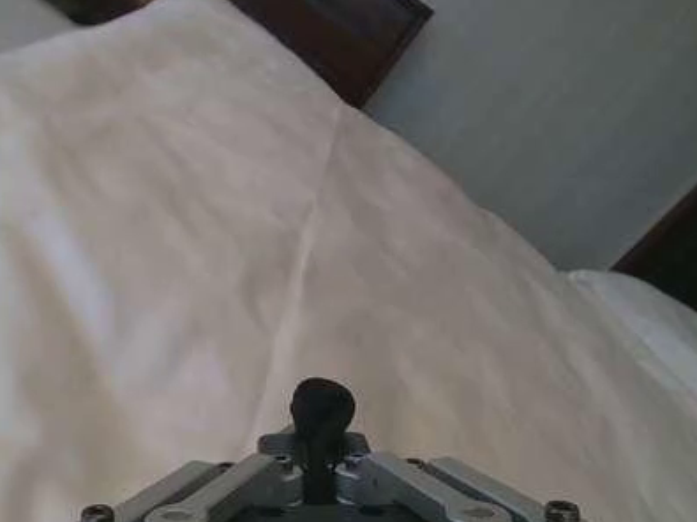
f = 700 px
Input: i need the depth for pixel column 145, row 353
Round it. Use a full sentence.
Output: The distance between the lens and pixel column 145, row 353 is 0.3 meters.
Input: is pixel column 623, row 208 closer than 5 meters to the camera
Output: Yes
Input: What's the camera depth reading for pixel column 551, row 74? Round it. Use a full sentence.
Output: Along the camera's viewing axis, pixel column 551, row 74 is 3.3 meters out.
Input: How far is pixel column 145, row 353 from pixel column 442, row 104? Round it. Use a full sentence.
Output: A straight line from pixel column 145, row 353 to pixel column 442, row 104 would be 3.2 meters long.
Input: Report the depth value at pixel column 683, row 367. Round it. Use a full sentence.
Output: Pixel column 683, row 367 sits 1.2 meters from the camera.
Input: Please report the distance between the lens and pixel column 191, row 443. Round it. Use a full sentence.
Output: Pixel column 191, row 443 is at a depth of 0.3 meters.
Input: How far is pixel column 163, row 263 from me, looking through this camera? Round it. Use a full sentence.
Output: Pixel column 163, row 263 is at a depth of 0.4 meters.
